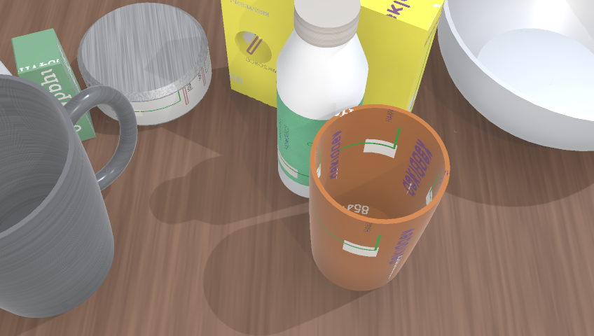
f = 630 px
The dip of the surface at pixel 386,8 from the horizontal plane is 0 deg.
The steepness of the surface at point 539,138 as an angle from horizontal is 71 deg.
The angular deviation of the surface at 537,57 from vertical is 90 deg.
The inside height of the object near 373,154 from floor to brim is 9.5 centimetres.
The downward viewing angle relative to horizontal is 59 deg.
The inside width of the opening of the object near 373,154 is 6.1 centimetres.
